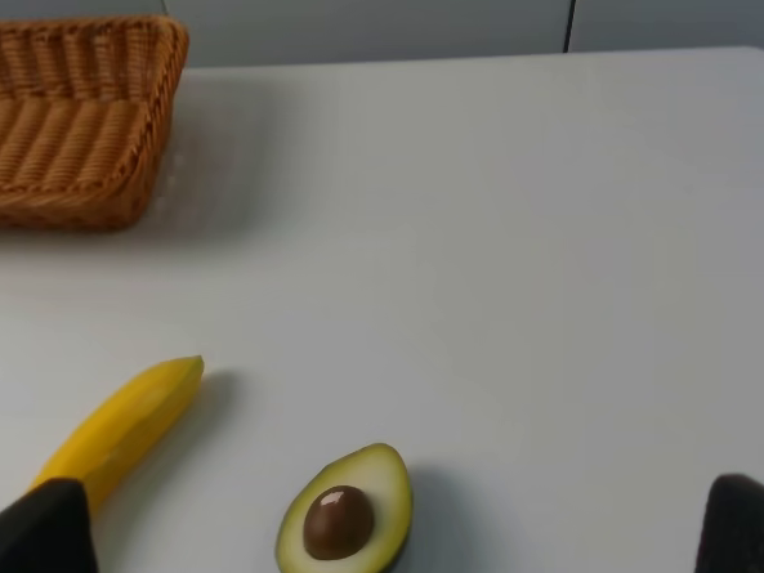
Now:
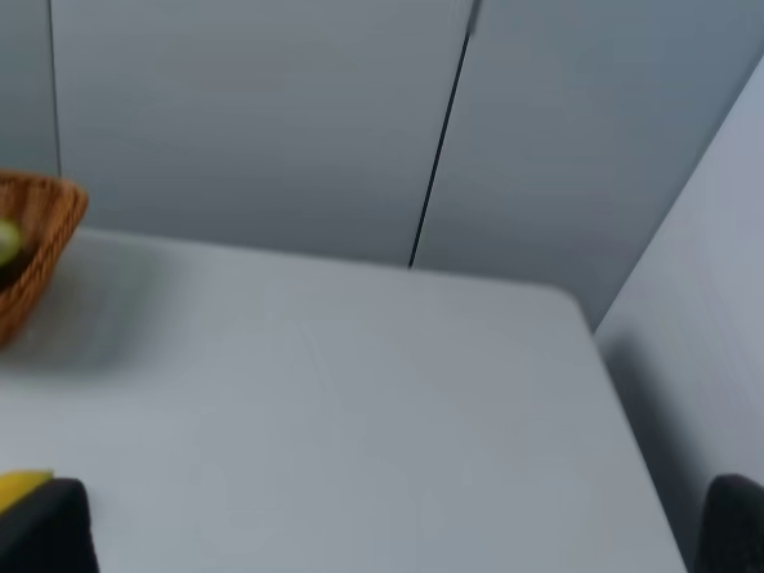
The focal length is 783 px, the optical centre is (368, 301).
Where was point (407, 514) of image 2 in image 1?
[589, 362]
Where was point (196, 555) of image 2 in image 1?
[360, 427]
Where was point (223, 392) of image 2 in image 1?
[366, 241]
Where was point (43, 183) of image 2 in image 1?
[139, 23]
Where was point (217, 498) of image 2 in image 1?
[374, 363]
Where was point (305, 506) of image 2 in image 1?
[471, 363]
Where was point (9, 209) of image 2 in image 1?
[112, 60]
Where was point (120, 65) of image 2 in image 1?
out of view
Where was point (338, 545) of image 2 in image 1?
[512, 404]
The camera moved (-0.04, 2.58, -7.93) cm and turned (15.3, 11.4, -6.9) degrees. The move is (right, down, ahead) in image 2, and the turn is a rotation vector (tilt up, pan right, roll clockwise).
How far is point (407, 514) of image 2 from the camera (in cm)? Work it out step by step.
Same point in image 1: (589, 362)
Lens distortion: small
Corrected for the turn = (589, 362) rotated by (-15.3, -11.4, 6.9) degrees = (414, 594)
Disparity in y = 594 − 514 = 80 px
Pixels from centre = 594 − 301 = 293 px
Depth = (focal length × move down − pixels from centre × move ahead) / disparity = (783 × 2.58 − 293 × (-7.93)) / 80 = (2020.14 − (-2323.49)) / 80 = 4343.63 / 80 = 54.3 cm
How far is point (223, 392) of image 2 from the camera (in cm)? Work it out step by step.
Same point in image 1: (366, 241)
Lens distortion: small
Corrected for the turn = (366, 241) rotated by (-15.3, -11.4, 6.9) degrees = (201, 444)
Disparity in y = 444 − 392 = 52 px
Pixels from centre = 444 − 301 = 143 px
Depth = (focal length × move down − pixels from centre × move ahead) / disparity = (783 × 2.58 − 143 × (-7.93)) / 52 = (2020.14 − (-1133.99)) / 52 = 3154.13 / 52 = 60.7 cm
